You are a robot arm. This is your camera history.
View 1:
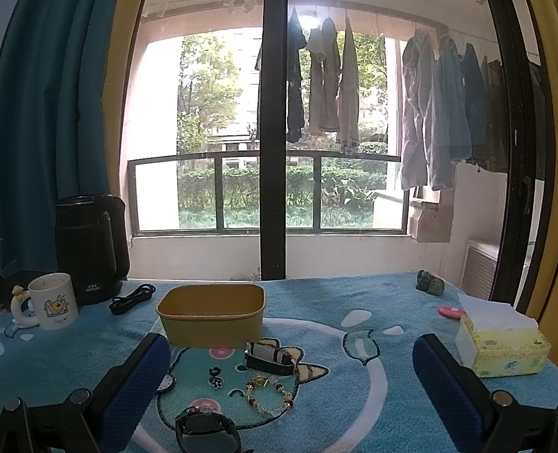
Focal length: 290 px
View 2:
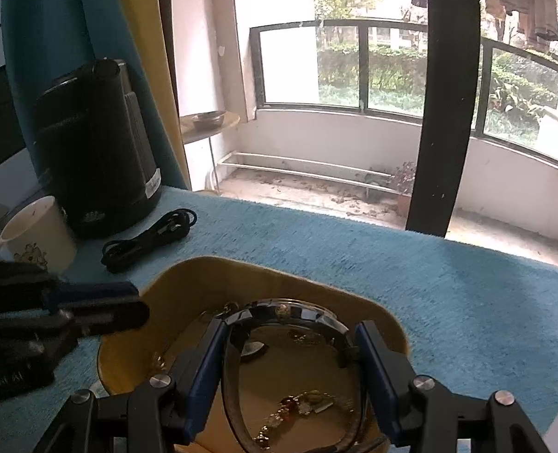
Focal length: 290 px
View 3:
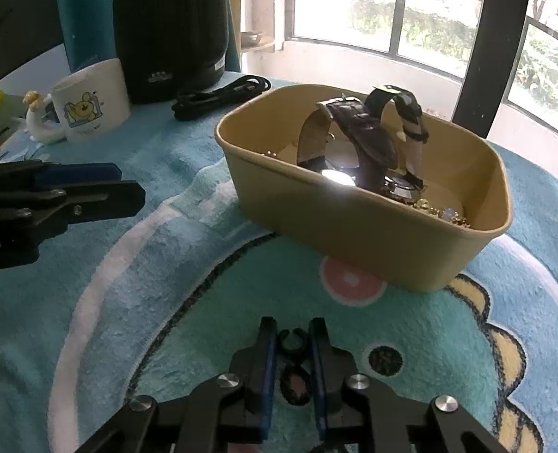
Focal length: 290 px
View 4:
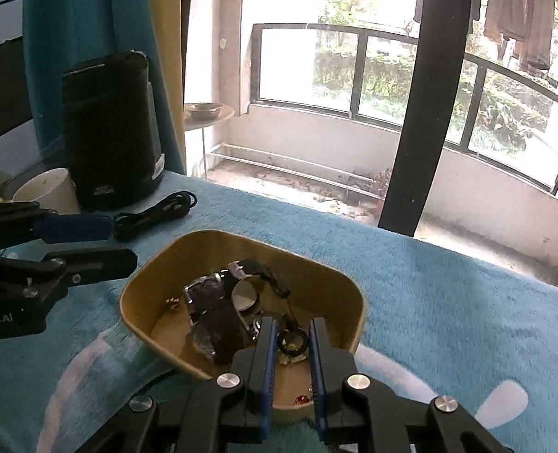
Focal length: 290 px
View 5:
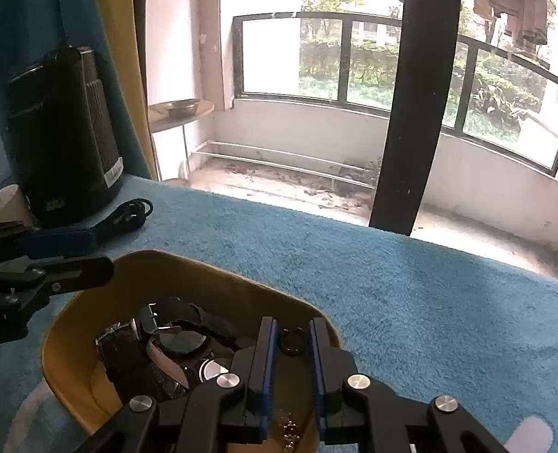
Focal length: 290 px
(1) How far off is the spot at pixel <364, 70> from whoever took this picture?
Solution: 1.42 m.
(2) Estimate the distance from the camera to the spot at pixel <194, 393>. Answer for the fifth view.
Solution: 0.07 m.
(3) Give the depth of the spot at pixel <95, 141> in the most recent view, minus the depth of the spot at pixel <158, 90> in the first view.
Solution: -1.68 m.
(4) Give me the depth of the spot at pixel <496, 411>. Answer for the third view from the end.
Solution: 0.08 m.
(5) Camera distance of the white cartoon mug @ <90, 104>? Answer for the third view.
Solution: 0.24 m.
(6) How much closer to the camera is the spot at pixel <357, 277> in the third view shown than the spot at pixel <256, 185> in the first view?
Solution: 1.92 m.
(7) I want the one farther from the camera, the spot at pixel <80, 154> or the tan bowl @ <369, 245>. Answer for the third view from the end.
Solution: The spot at pixel <80, 154>.
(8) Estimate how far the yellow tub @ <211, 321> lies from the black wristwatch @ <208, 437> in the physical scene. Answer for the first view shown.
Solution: 0.16 m.
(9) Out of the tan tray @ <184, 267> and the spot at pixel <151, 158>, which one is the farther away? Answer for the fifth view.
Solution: The spot at pixel <151, 158>.
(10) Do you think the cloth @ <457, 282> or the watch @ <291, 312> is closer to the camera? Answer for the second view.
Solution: The watch.
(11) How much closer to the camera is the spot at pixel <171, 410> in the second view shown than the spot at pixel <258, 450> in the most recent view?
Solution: 0.05 m.
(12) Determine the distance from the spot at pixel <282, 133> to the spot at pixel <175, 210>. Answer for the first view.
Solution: 1.64 m.
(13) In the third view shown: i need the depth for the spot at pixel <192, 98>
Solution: 0.27 m.
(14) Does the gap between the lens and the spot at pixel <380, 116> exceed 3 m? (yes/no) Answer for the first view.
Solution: No.
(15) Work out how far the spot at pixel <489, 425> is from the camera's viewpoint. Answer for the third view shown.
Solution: 0.08 m.
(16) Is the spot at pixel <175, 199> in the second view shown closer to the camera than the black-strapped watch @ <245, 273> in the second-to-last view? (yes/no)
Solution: No.
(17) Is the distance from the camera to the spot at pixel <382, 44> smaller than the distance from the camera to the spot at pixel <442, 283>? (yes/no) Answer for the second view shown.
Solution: No.
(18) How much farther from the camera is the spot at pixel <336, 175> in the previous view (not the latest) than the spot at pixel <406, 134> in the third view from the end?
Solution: 1.66 m.
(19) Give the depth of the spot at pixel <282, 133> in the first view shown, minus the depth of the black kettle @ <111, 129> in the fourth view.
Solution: 0.36 m.
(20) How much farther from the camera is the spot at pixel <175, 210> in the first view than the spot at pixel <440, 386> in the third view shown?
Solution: 2.00 m.
